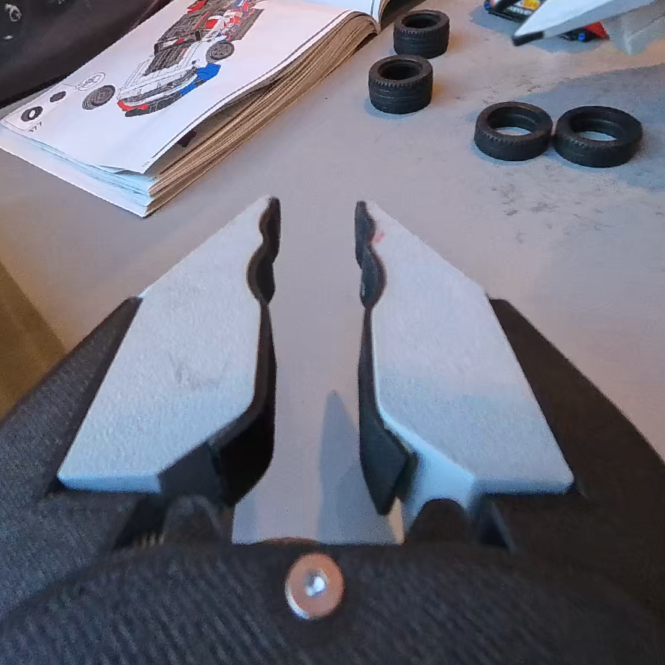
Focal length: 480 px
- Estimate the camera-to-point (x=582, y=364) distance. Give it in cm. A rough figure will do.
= 20
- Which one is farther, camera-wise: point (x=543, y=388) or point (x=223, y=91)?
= point (x=223, y=91)
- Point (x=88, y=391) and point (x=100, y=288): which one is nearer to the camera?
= point (x=88, y=391)
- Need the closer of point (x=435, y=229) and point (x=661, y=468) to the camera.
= point (x=661, y=468)
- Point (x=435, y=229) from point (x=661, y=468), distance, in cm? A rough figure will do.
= 19
